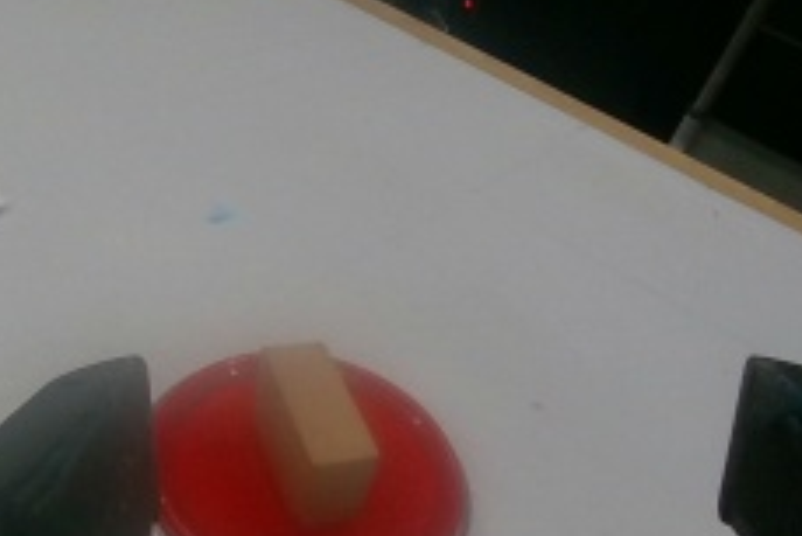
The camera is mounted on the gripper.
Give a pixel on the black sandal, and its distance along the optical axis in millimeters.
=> no black sandal in view
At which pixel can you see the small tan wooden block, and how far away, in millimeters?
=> 316,429, 156 mm
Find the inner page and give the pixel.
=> not in view
